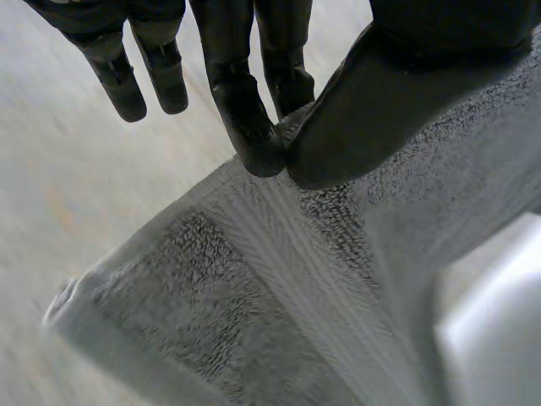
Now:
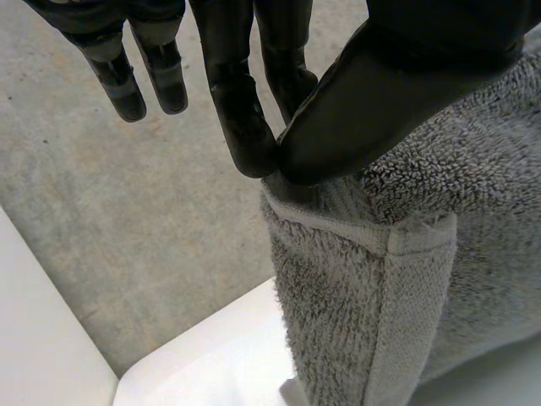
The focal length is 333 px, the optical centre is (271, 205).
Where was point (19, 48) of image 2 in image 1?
[21, 211]
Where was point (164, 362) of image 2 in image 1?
out of view
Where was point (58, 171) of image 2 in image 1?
[53, 345]
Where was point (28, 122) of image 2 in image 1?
[22, 289]
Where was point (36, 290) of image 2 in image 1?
out of view
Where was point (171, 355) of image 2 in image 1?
out of view
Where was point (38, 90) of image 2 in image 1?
[36, 252]
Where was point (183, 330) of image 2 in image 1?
out of view
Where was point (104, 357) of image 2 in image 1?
out of view
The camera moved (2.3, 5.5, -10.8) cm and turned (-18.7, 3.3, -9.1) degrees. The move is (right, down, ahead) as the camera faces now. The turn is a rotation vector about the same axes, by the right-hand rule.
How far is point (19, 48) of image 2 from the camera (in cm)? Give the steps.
Match in image 1: (21, 211)
Lens distortion: small
Corrected for the turn = (21, 211) rotated by (18.7, -3.3, 9.1) degrees = (-19, 49)
Parallax in x = -19 − 19 = -38 px
Pixels from centre = -19 − 271 = -290 px
Depth = (focal length × move right − pixels from centre × move ahead) / parallax = (333 × 2.3 − (-290) × (-10.8)) / (-38) = (765.9 − 3132) / (-38) = -2366.1 / (-38) = 62.3 cm
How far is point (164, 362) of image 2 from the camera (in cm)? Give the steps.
Match in image 1: out of view, so can't triangulate
Estimated depth ≈ 62.3 cm
